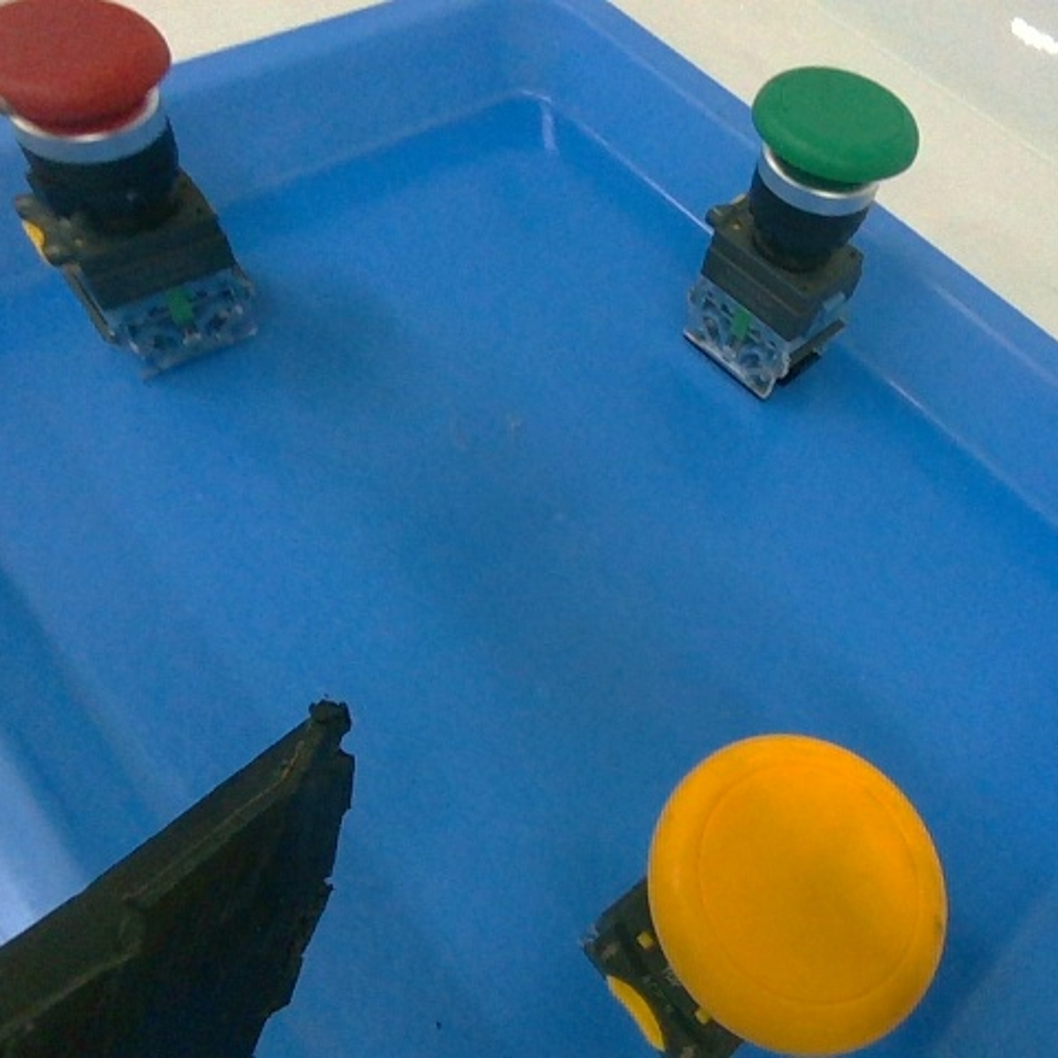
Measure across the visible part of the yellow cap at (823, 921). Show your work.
Actual size ≈ 3.7 cm
Edges: (684, 782), (910, 1008)
Size in pixels = √((910 − 684)² + (1008 − 782)²) = 320 px
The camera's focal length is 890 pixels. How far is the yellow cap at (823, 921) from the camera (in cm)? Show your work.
Depth = focal length × actual size ÷ size in pixels = 890 × 3.7 ÷ 320 = 10.3 cm
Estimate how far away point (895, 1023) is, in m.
0.104
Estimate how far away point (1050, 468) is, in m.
0.239
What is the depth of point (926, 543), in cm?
23.4
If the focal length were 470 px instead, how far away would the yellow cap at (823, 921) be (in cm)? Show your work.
Depth = focal length × actual size ÷ size in pixels = 470 × 3.7 ÷ 320 = 5.4 cm
